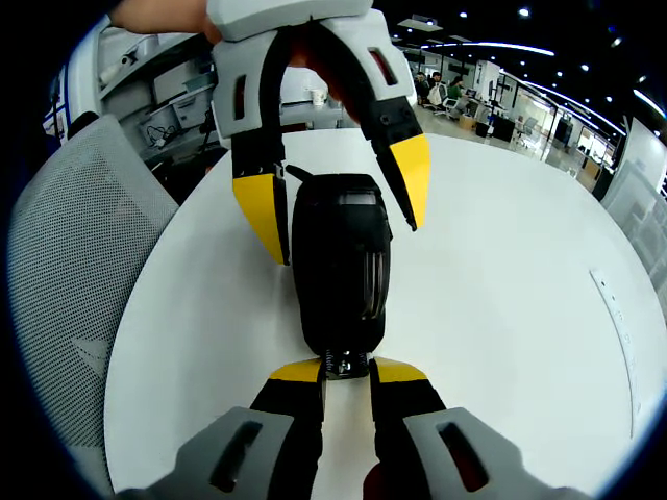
> How far back from the lens is pixel [364, 222]? I need it in meters. Leave out the unit.
0.09
> Does the blade hook at [347, 361] sit beyond the 0.2 meters mark from the camera? (yes/no)
No.
> Which is at a greater distance from the camera, pixel [196, 152] or pixel [373, 425]?
pixel [196, 152]
> I'd like the distance from the camera to pixel [371, 305]. I need it in meters. Leave out the unit.
0.10
